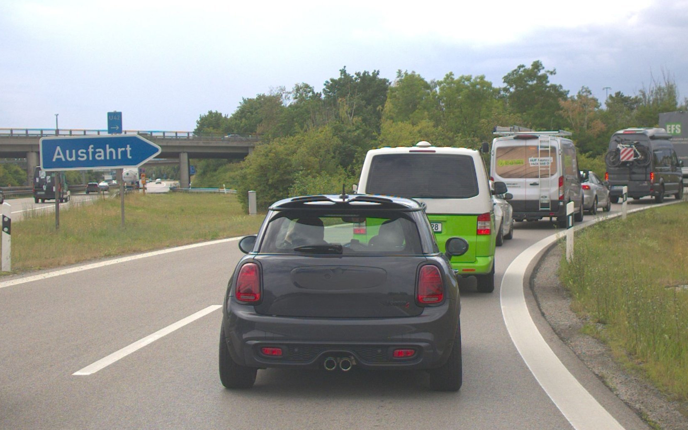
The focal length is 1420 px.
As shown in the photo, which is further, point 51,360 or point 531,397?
point 51,360

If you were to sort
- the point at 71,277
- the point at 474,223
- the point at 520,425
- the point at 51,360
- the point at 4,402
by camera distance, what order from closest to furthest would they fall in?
1. the point at 520,425
2. the point at 4,402
3. the point at 51,360
4. the point at 474,223
5. the point at 71,277

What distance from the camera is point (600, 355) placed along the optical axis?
1309cm

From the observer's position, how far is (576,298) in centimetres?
1876

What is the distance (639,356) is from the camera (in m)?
12.8

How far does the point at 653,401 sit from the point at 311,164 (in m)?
62.6

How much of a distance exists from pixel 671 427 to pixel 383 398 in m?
2.01

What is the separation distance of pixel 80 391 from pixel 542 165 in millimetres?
27978

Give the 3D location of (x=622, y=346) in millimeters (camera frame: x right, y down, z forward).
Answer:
(2634, 1234, 13442)

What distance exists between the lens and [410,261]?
9.70 m

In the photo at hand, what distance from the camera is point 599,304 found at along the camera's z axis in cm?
1731

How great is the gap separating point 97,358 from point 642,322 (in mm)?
5152

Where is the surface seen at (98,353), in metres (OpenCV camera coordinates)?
(-2.15, 1.21, 12.46)

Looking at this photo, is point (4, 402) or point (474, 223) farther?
point (474, 223)

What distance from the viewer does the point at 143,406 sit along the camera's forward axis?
379 inches

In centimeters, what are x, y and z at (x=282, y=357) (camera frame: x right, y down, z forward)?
(-42, 96, 962)

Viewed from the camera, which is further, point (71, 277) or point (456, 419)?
point (71, 277)

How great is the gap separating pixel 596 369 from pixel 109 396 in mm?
4077

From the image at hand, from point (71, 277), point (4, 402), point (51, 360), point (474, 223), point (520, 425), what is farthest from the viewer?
point (71, 277)

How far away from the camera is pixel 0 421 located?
29.3 feet

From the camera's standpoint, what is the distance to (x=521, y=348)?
12969 mm

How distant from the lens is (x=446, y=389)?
10.0m

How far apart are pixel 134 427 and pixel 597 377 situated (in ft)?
13.2
